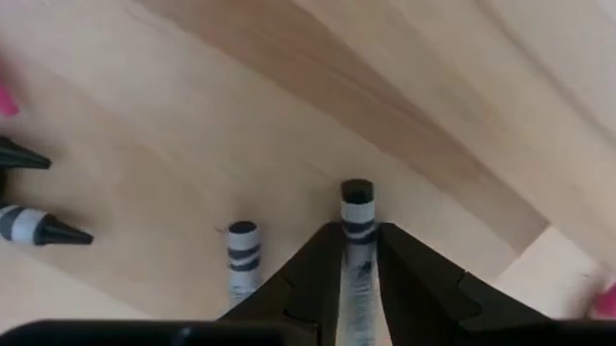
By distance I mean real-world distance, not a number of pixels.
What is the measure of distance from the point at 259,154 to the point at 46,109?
0.049 m

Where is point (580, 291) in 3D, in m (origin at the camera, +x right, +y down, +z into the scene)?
(0.083, 0.036, 0.116)

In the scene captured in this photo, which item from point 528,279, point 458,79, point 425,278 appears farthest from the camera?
point 528,279

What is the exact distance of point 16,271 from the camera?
10.6 centimetres

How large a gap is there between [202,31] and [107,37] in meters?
0.020

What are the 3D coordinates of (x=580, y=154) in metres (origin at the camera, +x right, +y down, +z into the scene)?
(0.072, -0.005, 0.100)

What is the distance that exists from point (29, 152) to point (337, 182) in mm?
72

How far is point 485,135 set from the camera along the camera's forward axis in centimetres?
9.8

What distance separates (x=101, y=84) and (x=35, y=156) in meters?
0.022

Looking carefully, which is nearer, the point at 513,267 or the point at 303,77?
the point at 303,77

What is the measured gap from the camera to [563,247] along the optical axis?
0.362ft

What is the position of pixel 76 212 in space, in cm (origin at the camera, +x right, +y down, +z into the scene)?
(-5.8, 1.0, 10.0)

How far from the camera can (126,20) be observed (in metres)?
0.086

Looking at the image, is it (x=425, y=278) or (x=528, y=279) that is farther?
(x=528, y=279)

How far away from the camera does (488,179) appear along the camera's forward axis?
0.335ft

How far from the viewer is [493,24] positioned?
0.089 meters

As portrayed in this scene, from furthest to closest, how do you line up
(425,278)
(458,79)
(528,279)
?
(528,279)
(458,79)
(425,278)

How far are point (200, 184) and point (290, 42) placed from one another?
4.1 centimetres

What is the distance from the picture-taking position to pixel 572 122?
97 mm

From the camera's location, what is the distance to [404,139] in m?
0.097

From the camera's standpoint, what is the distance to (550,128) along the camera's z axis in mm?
98

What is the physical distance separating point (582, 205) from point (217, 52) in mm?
104
